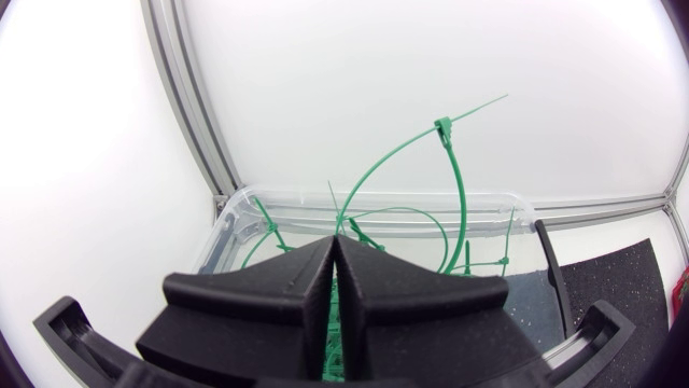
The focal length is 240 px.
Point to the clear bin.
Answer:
(388, 199)

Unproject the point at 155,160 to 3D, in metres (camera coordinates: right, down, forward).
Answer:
(-0.230, -0.020, 0.254)

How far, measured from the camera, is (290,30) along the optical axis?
0.795 ft

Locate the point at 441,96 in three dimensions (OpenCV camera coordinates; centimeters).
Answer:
(13.0, -9.6, 26.5)

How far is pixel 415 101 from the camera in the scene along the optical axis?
27.6 cm

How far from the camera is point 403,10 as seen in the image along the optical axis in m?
0.209

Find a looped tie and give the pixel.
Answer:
(440,128)

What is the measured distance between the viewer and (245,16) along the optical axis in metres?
0.234

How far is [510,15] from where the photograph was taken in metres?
0.177

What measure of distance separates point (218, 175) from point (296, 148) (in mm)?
134

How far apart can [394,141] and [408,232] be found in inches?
5.66

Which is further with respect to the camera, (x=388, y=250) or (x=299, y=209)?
(x=388, y=250)

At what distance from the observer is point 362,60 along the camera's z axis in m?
0.256

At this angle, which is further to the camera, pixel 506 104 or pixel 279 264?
pixel 506 104

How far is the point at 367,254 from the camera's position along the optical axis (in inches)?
2.92

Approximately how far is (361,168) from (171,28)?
0.325 metres

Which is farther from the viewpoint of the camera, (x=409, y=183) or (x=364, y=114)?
(x=409, y=183)

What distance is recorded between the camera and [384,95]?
279mm

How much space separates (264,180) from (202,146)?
0.122m
